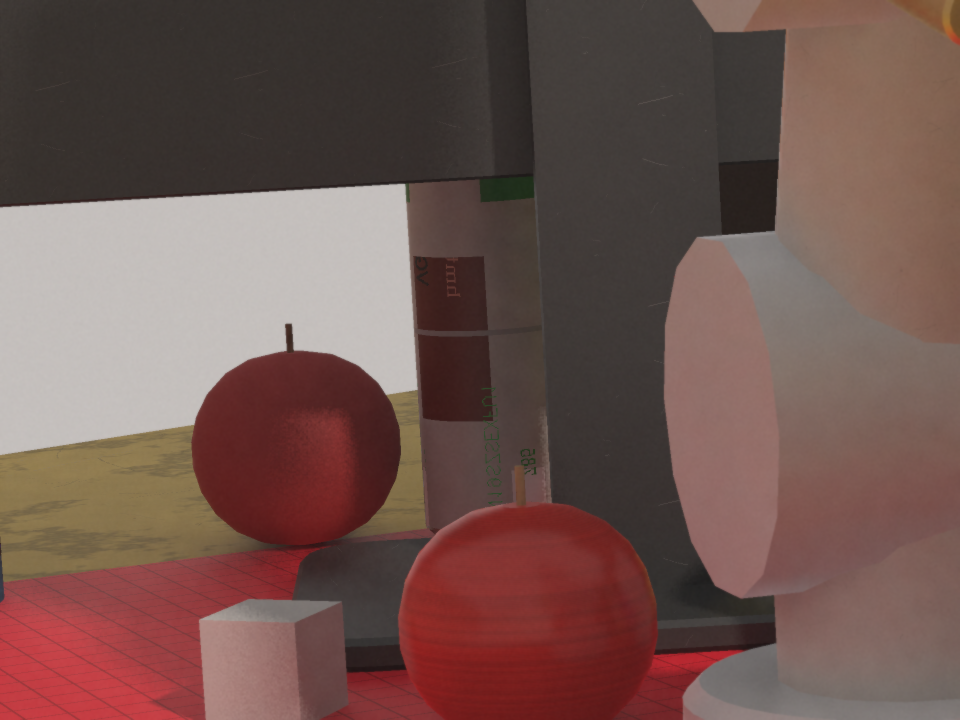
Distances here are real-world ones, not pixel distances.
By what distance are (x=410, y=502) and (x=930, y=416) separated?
57.5 centimetres

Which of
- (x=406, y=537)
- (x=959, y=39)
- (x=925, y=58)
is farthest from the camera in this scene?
(x=406, y=537)

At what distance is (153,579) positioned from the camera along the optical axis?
1.164m

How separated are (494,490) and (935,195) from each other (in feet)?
1.568

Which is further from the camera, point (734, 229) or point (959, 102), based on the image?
point (734, 229)

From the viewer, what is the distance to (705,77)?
1.026 meters

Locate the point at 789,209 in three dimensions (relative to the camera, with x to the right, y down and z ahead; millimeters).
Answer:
(68, -33, 752)

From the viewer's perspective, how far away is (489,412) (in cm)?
118.6

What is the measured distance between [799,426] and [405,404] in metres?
0.859

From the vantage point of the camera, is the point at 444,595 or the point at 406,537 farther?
the point at 406,537

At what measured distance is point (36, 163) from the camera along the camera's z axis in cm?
105.2

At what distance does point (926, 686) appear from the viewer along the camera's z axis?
0.757 metres

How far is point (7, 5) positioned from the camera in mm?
1047

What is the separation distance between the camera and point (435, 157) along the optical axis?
1.054 metres

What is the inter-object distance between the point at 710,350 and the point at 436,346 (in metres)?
0.425

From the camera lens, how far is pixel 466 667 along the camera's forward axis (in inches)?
33.98

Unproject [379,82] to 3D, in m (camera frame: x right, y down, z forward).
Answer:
(-0.031, -0.085, 1.051)
